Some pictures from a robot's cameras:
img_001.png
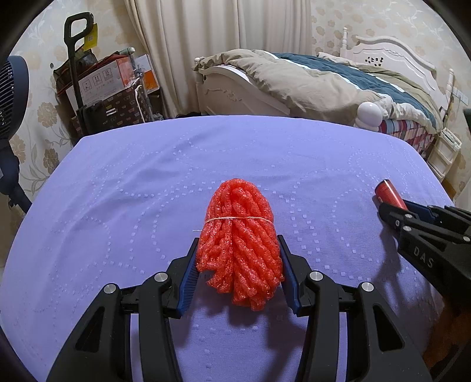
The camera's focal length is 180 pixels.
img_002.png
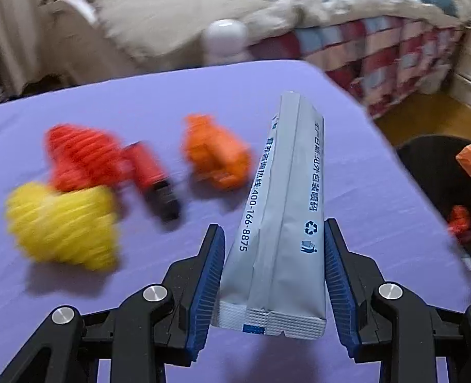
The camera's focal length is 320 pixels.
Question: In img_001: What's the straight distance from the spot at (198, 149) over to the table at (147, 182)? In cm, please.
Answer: 7.8 centimeters.

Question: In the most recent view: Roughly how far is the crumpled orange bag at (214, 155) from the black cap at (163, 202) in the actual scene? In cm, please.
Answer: 4.8 centimeters.

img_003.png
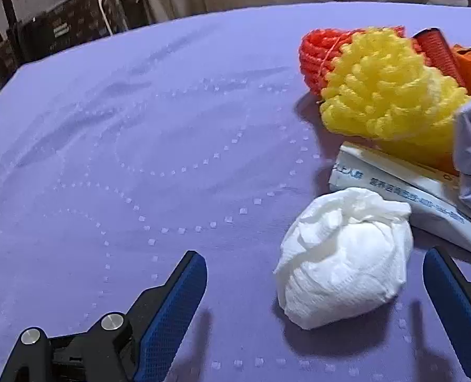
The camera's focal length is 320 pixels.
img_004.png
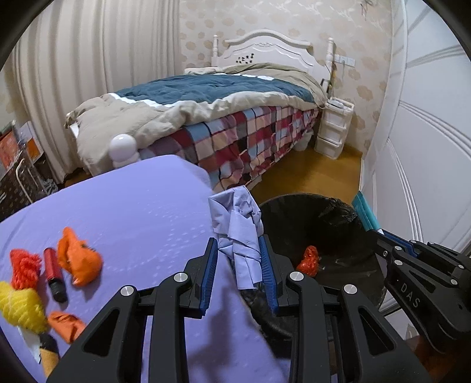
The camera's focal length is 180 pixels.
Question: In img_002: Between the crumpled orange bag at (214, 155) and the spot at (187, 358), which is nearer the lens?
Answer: The spot at (187, 358).

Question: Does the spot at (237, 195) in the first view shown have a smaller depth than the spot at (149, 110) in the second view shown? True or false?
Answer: True.

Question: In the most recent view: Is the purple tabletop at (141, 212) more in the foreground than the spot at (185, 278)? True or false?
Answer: False.

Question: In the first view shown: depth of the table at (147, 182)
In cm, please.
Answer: 18.6 centimeters.

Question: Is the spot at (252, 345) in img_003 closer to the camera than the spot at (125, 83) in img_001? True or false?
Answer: True.

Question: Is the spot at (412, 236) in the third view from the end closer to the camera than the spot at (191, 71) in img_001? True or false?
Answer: True.

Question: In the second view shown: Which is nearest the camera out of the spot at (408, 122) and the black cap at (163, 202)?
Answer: The black cap at (163, 202).

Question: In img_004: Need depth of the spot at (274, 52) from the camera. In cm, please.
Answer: 151.9 centimeters.

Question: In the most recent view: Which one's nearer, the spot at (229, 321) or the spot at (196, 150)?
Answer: The spot at (229, 321).

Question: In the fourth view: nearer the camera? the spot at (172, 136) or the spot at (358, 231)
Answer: The spot at (358, 231).

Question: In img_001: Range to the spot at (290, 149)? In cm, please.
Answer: 21.7 centimeters.

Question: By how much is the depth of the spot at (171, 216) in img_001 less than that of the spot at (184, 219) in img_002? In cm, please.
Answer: 6.3 centimeters.

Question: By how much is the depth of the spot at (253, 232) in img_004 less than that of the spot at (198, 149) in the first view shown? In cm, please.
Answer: 10.5 centimeters.

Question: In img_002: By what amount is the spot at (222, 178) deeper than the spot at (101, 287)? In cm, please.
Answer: 3.7 centimeters.

